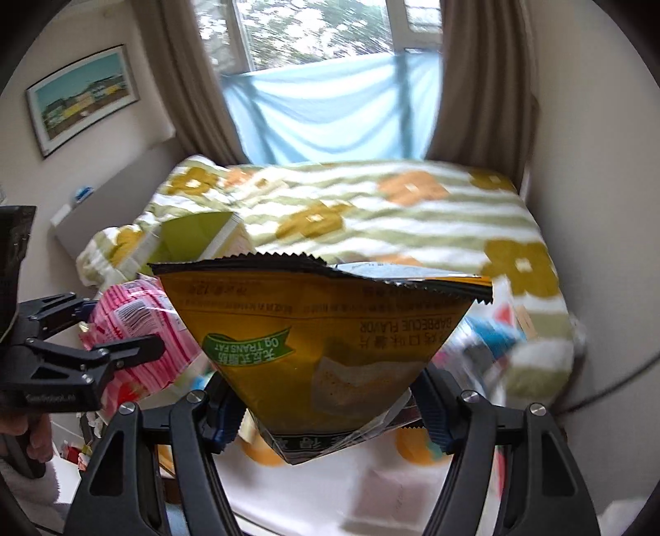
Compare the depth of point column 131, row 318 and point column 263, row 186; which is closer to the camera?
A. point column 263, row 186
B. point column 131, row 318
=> B.
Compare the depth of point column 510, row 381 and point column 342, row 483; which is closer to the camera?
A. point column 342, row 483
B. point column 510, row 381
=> A.
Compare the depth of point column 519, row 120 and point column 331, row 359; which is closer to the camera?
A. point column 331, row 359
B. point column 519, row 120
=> A.
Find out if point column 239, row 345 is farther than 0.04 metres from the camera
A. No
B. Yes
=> B.
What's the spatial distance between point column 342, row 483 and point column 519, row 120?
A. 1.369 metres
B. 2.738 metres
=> A.
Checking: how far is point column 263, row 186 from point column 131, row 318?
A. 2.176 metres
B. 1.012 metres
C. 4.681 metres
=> B.
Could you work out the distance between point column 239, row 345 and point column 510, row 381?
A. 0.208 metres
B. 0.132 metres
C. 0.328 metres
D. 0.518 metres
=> D.
